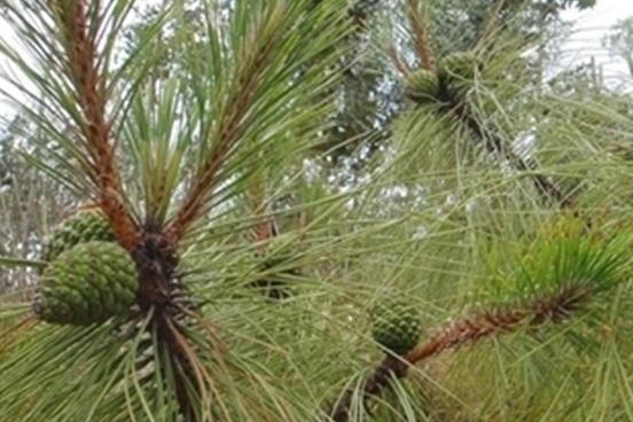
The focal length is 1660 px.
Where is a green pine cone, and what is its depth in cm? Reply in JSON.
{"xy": [87, 284], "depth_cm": 103.7}
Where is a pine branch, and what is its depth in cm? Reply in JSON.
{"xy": [454, 340], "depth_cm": 130.1}
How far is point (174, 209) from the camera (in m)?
1.156
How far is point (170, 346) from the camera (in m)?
1.116
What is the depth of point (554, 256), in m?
1.231
